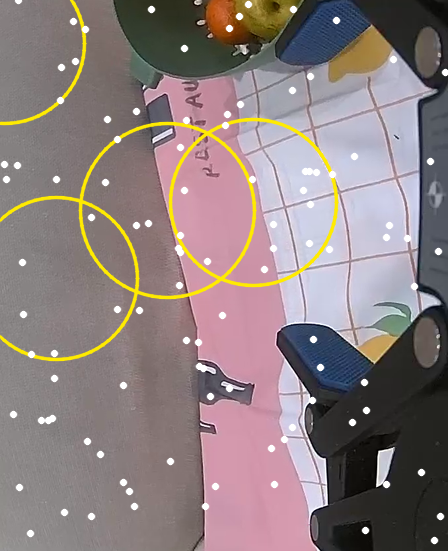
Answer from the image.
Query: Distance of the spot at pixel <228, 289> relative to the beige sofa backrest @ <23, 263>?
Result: 189 millimeters
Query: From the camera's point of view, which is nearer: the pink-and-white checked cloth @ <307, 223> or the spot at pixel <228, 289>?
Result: the pink-and-white checked cloth @ <307, 223>
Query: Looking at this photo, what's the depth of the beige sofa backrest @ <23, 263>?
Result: 433 millimeters
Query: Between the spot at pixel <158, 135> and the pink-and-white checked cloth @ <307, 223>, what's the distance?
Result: 187 millimeters
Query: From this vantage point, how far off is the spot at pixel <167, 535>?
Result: 511 millimeters
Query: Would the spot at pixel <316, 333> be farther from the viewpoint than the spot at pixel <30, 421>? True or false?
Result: false
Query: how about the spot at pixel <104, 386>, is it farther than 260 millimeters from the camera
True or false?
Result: true
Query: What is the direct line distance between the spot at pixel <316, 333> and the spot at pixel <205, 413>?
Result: 381 millimeters
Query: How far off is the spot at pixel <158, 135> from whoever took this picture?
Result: 462 millimeters
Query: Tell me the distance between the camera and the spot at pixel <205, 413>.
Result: 491 millimeters
